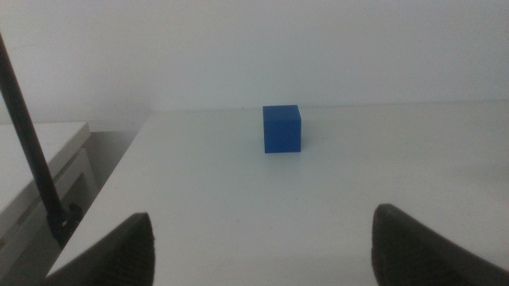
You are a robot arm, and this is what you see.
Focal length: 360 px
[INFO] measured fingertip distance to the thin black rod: 16.8 inches
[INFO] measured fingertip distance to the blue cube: 14.9 inches
